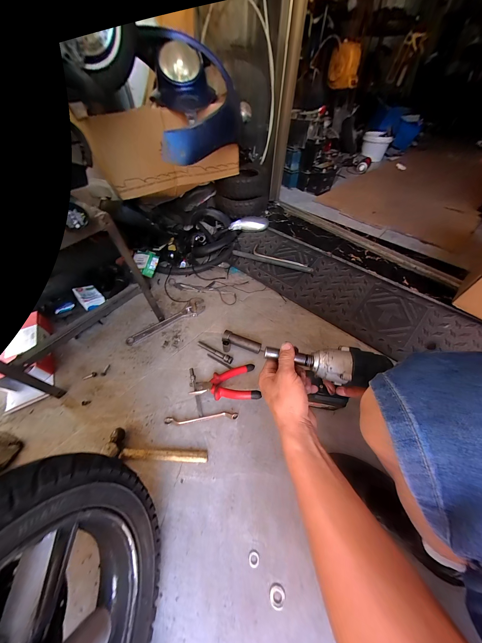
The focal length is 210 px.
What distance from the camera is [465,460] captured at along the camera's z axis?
0.129m

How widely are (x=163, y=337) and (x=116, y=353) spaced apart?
0.147 metres

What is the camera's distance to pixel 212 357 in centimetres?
66.0

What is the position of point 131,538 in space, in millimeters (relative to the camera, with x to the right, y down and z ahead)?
(-170, 338, 330)

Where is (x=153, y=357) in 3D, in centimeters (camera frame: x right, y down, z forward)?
(-27.2, 11.2, 66.0)

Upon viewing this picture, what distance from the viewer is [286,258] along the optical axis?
0.890 meters

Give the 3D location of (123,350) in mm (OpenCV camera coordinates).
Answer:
(-375, 93, 674)

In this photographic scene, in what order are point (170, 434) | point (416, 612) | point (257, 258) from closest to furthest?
point (416, 612)
point (170, 434)
point (257, 258)

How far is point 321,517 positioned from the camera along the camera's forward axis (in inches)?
8.13

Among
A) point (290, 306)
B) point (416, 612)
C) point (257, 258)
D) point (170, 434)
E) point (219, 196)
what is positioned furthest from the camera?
point (219, 196)

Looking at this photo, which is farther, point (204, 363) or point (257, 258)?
point (257, 258)

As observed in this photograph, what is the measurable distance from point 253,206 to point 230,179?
15.2 cm

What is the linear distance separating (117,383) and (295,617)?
60.1cm

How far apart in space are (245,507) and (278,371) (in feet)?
1.108

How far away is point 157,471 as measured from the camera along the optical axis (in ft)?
1.571

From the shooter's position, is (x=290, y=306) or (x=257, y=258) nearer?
(x=290, y=306)

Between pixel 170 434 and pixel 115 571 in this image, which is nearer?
pixel 115 571

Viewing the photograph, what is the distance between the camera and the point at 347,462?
0.481 meters

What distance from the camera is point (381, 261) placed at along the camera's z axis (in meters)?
0.857

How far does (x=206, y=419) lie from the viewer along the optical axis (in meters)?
0.540

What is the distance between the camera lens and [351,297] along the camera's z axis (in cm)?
77.3

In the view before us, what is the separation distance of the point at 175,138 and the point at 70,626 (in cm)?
104.7

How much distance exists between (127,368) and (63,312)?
0.352 m
